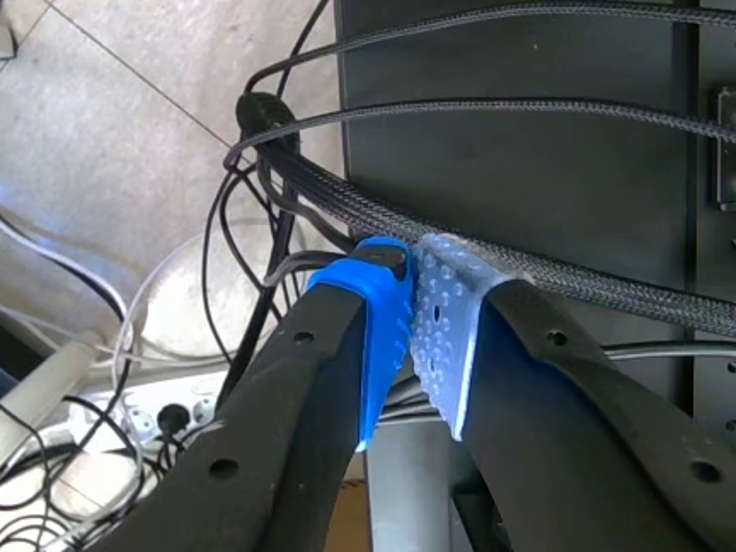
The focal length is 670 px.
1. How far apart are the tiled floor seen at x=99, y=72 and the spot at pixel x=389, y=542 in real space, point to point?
~62.1 cm
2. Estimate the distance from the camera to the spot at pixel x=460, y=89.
~29.6 cm
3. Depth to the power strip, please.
~78.4 cm
